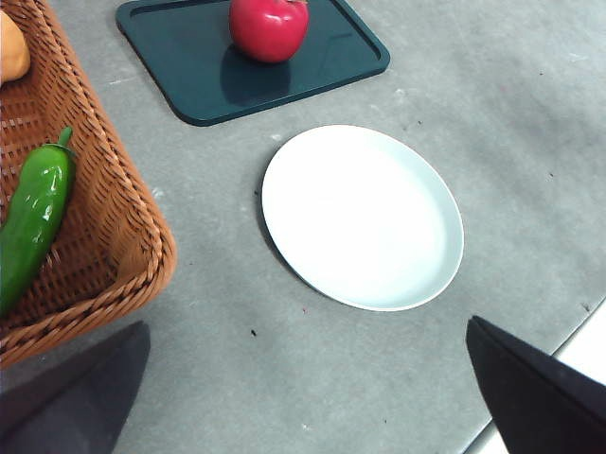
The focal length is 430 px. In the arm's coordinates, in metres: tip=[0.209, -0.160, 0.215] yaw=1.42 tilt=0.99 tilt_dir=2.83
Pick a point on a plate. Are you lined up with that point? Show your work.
Plate: at (363, 217)
Going straight down, the gripper lands at: (242, 442)
Offset right in the image: about 0.090 m
Offset up in the image: about 0.185 m
Image right, in the arm's axes = (cos(yaw), sin(yaw)) = (cos(1.42), sin(1.42)) = (0.150, 0.989)
Image up, in the arm's axes = (-sin(yaw), cos(yaw)) = (-0.989, 0.150)
Move = offset right * image right + offset up * image up = 0.090 * (0.150, 0.989) + 0.185 * (-0.989, 0.150) = (-0.169, 0.117) m
Goal = tip + move = (0.209, -0.160) + (-0.169, 0.117) = (0.040, -0.043) m
Length of the move = sqrt((-0.169)^2 + 0.117^2) = 0.206 m
Lined up (within 0.02 m)? 0.206 >= 0.02, so no
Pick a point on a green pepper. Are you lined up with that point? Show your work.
Green pepper: at (32, 213)
Going straight down, the gripper lands at: (242, 442)
Offset right in the image: about -0.149 m
Offset up in the image: about 0.119 m
Image right, in the arm's axes = (cos(yaw), sin(yaw)) = (cos(1.42), sin(1.42)) = (0.150, 0.989)
Image up, in the arm's axes = (-sin(yaw), cos(yaw)) = (-0.989, 0.150)
Move = offset right * image right + offset up * image up = -0.149 * (0.150, 0.989) + 0.119 * (-0.989, 0.150) = (-0.140, -0.130) m
Goal = tip + move = (0.209, -0.160) + (-0.140, -0.130) = (0.069, -0.290) m
Length of the move = sqrt((-0.140)^2 + (-0.130)^2) = 0.191 m
Lined up (within 0.02 m)? 0.191 >= 0.02, so no
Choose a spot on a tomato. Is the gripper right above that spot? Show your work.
Tomato: at (268, 26)
Going straight down, the gripper lands at: (242, 442)
Offset right in the image: about -0.014 m (as if seen from straight overhead; perspective puts the point's pixel right of the landing spot)
Offset up in the image: about 0.341 m
Image right, in the arm's axes = (cos(yaw), sin(yaw)) = (cos(1.42), sin(1.42)) = (0.150, 0.989)
Image up, in the arm's axes = (-sin(yaw), cos(yaw)) = (-0.989, 0.150)
Move = offset right * image right + offset up * image up = -0.014 * (0.150, 0.989) + 0.341 * (-0.989, 0.150) = (-0.339, 0.037) m
Goal = tip + move = (0.209, -0.160) + (-0.339, 0.037) = (-0.130, -0.123) m
Length of the move = sqrt((-0.339)^2 + 0.037^2) = 0.341 m
Lined up (within 0.02 m)? 0.341 >= 0.02, so no
